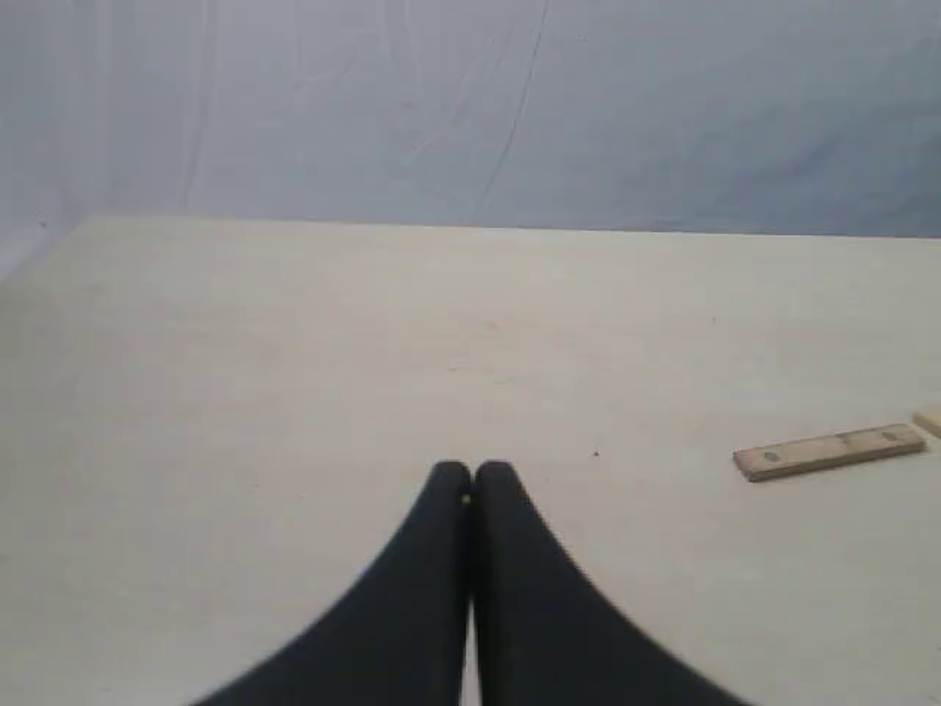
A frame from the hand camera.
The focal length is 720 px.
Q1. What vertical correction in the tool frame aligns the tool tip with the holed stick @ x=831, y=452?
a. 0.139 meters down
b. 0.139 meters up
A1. a. 0.139 meters down

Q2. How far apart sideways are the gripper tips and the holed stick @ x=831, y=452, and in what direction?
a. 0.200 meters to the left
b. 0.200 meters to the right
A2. b. 0.200 meters to the right

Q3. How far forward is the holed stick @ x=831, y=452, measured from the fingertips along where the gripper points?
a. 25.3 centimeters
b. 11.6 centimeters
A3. a. 25.3 centimeters

